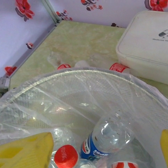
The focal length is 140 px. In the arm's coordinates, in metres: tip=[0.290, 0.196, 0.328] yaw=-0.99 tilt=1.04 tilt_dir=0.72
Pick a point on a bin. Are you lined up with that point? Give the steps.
Bin: pixel (95, 75)
Spot straight below the gripper: (133, 161)
Gap right in the image ≈ -0.025 m
Gap up in the image ≈ 0.095 m
Image right, in the arm's axes = (cos(yaw), sin(yaw)) = (cos(-0.99), sin(-0.99)) = (0.549, -0.836)
Image up, in the arm's axes = (-sin(yaw), cos(yaw)) = (0.836, 0.549)
Move = gap right × image right + gap up × image up = -0.025 × (0.549, -0.836) + 0.095 × (0.836, 0.549) = (0.066, 0.073) m
Target = tip + move = (0.290, 0.196) + (0.066, 0.073) = (0.356, 0.269) m
Length of the move = √(0.066² + 0.073²) = 0.098 m
Lined up (within 0.02 m)? 0.098 ≥ 0.02, so no
